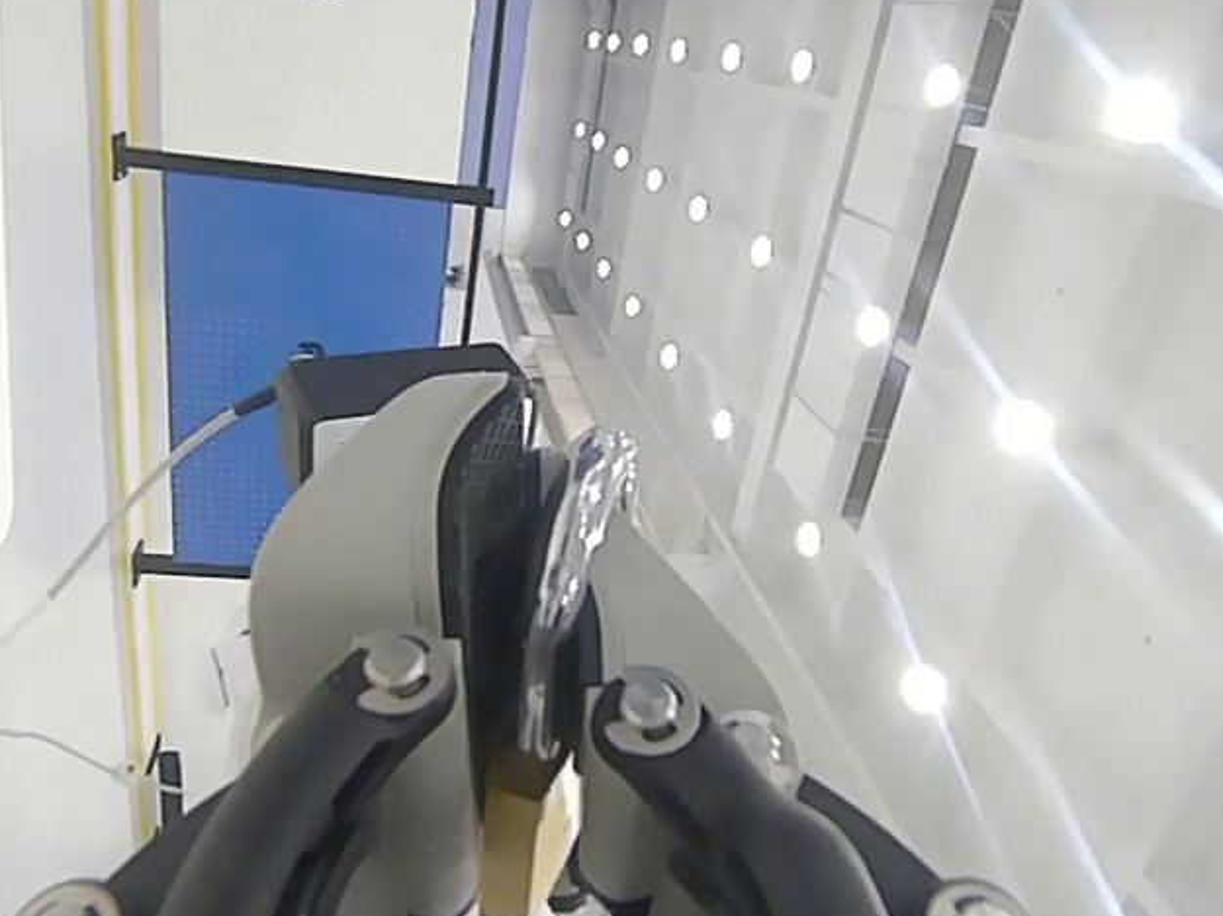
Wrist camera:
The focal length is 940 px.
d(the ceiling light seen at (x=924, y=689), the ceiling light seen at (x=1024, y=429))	1680 mm.
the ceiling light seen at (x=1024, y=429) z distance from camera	5182 mm.
